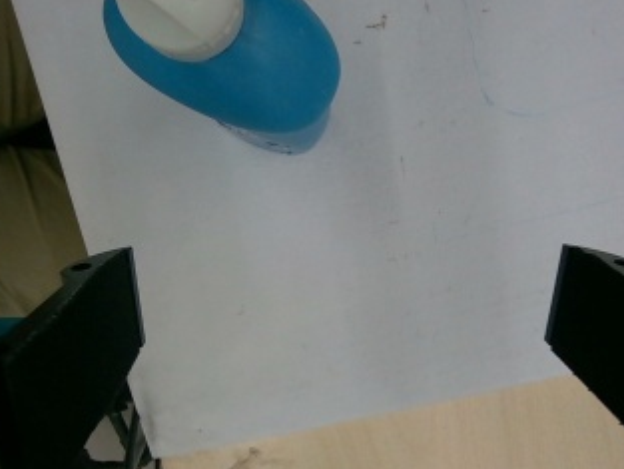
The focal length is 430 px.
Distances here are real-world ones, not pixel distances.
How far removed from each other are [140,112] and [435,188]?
0.215 metres

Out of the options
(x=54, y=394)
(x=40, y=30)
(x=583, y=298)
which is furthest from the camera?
(x=40, y=30)

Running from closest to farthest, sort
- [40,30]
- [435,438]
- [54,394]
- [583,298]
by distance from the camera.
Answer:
[54,394]
[583,298]
[40,30]
[435,438]

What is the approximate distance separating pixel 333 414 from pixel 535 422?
0.504ft

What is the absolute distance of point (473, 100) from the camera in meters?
0.303

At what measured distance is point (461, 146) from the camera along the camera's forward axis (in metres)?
0.306

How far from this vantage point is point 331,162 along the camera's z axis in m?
0.307

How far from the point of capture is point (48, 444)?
0.212 ft

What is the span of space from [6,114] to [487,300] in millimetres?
516

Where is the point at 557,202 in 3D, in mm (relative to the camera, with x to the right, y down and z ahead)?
(173, -23, 312)

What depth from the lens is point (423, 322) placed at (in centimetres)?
32.2

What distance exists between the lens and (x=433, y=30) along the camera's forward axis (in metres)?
0.296

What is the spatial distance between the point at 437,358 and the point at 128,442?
246mm

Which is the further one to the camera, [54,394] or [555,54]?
[555,54]

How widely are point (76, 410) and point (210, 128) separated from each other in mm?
255

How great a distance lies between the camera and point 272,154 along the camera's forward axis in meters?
0.306

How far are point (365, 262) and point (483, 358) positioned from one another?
114 mm

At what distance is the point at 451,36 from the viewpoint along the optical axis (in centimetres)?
29.7

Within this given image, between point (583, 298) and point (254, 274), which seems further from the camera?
point (254, 274)

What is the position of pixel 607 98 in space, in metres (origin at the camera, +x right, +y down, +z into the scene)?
(0.202, -0.093, 0.303)

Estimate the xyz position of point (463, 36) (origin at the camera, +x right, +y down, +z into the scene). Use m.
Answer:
(0.103, -0.134, 0.297)

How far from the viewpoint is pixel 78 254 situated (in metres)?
0.438

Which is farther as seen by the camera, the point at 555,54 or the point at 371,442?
the point at 371,442
